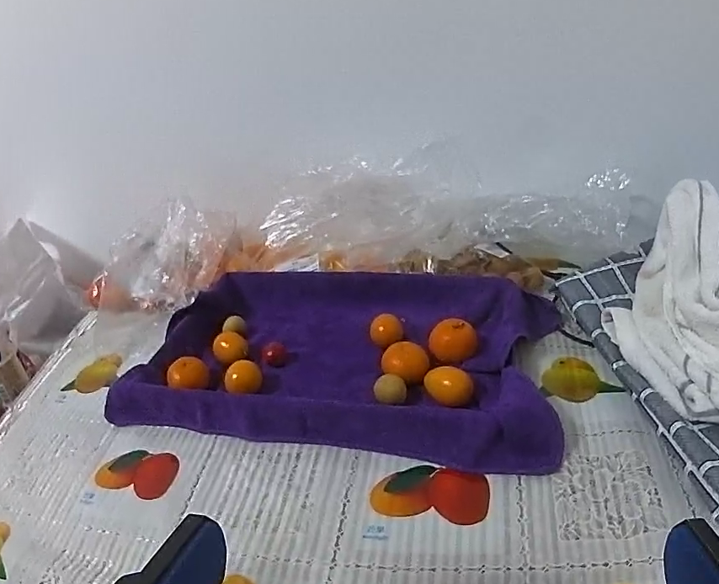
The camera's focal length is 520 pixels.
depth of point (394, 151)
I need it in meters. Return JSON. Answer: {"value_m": 0.576}
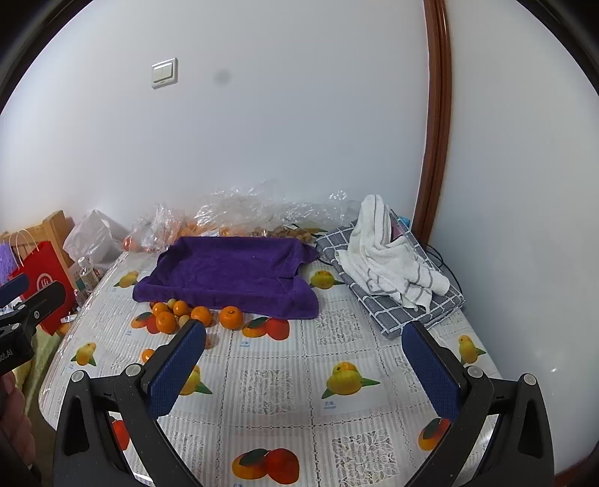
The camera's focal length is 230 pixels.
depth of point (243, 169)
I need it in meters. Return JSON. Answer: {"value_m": 0.609}
